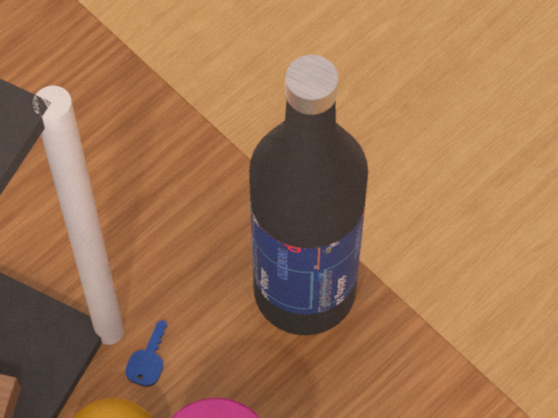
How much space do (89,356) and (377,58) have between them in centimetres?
111.1

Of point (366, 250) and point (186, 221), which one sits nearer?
point (186, 221)

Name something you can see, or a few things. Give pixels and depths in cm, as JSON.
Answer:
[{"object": "bottle", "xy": [307, 207], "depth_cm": 100.5}]

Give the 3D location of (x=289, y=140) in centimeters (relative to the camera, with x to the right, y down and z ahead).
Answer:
(0.7, -4.1, 97.5)

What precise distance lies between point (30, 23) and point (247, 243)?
0.864 feet

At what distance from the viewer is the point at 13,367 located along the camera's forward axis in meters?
1.16

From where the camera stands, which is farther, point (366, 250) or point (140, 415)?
point (366, 250)

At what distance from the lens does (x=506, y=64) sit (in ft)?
7.19

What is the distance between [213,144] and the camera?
4.106ft

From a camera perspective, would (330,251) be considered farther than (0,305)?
No

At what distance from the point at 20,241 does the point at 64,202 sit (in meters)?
0.25

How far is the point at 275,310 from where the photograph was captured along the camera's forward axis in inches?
45.54

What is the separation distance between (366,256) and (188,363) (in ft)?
2.99

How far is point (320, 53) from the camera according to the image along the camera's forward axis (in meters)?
2.20

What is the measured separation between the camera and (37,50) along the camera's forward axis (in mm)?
1289

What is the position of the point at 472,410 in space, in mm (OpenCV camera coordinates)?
(138, 144, 1155)

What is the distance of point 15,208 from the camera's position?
1227mm

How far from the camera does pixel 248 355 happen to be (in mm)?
1174
